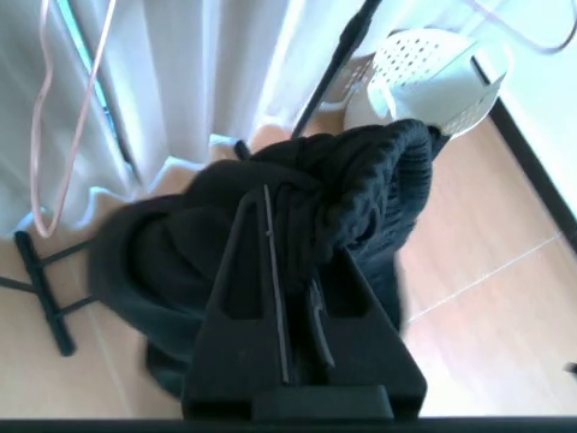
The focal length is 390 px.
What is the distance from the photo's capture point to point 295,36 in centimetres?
102.5

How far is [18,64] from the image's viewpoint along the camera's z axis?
639mm

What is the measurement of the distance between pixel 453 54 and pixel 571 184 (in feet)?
2.154

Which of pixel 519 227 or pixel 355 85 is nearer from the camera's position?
pixel 355 85

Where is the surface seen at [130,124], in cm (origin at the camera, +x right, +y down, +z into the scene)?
(-35.7, -20.8, 85.2)

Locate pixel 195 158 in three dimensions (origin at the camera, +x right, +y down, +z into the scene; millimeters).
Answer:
(-306, -191, 1257)

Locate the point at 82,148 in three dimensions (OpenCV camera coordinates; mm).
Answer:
(-516, -171, 934)

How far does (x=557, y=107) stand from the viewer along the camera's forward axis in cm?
144.2

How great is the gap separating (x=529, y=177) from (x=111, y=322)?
1.630 meters

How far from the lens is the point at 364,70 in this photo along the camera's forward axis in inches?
50.11

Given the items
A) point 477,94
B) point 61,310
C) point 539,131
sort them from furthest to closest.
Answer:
point 539,131
point 477,94
point 61,310

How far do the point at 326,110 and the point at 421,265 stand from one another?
66.3cm

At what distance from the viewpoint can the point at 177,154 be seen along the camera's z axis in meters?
1.254

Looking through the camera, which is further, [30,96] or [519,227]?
[519,227]

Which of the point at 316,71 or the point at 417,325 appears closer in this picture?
the point at 316,71

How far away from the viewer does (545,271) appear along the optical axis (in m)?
1.533

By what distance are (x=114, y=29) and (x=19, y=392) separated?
1.022 metres

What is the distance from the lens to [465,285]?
1.443 m

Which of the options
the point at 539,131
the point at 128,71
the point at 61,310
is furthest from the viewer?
the point at 539,131

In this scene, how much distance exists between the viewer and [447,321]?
138.9cm

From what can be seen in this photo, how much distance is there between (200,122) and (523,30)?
3.885 ft

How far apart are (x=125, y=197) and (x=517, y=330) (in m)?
1.415

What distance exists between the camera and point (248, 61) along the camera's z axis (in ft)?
3.095
